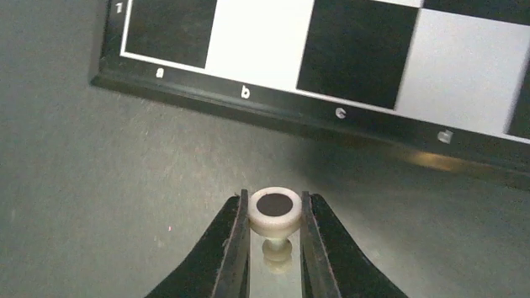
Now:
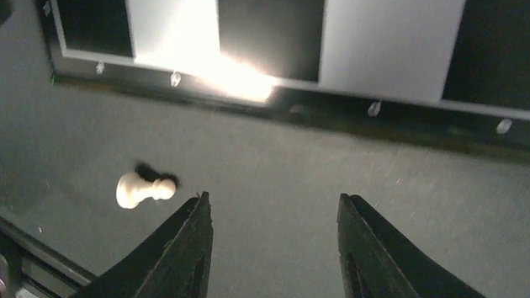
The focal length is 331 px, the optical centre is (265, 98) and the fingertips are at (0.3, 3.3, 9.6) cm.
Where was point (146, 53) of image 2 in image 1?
[218, 64]
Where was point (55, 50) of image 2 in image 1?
[113, 48]
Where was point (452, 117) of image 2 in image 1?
[514, 150]
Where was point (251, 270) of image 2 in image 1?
out of view
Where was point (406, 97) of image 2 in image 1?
[474, 127]
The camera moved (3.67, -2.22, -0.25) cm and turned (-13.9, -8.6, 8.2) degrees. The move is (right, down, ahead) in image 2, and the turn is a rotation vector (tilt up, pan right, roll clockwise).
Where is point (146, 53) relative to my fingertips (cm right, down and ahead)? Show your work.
In image 1: (218, 64)
Lens distortion: small
With the camera's turn undone = (218, 64) rotated by (13.9, 8.6, -8.2) degrees = (256, -16)
Shift in x = 256 - 146 = 110 px
Pixels from centre = 256 - 265 = -9 px
Depth = (focal length · move right - pixels from centre · move ahead) / shift = (331 · 3.67 - (-9) · (-0.25)) / 110 = (1214.77 - 2.25) / 110 = 1212.52 / 110 = 11.0 cm
Right of the camera = (x - centre x) · depth / focal length = (146 - 265) · 11.0 / 331 = -4.0 cm
Down from the camera = (y - centre y) · depth / focal length = (53 - 98) · 11.0 / 331 = -1.5 cm
From the fingertips = (right, down, depth) - fingertips = (-4.0, -1.5, 11.0) - (0.3, 3.3, 9.6) = (-4.3, -4.8, 1.4) cm
Between the fingers? no
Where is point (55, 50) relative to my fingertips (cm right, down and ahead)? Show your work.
In image 1: (113, 48)
Lens distortion: small
With the camera's turn undone = (113, 48) rotated by (13.9, 8.6, -8.2) degrees = (152, -14)
Shift in x = 152 - 55 = 97 px
Pixels from centre = 152 - 265 = -113 px
Depth = (focal length · move right - pixels from centre · move ahead) / shift = (331 · 3.67 - (-113) · (-0.25)) / 97 = (1214.77 - 28.25) / 97 = 1186.52 / 97 = 12.2 cm
Right of the camera = (x - centre x) · depth / focal length = (55 - 265) · 12.2 / 331 = -7.7 cm
Down from the camera = (y - centre y) · depth / focal length = (50 - 98) · 12.2 / 331 = -1.8 cm
From the fingertips = (right, down, depth) - fingertips = (-7.7, -1.8, 12.2) - (0.3, 3.3, 9.6) = (-8.0, -5.1, 2.6) cm
Between the fingers? no
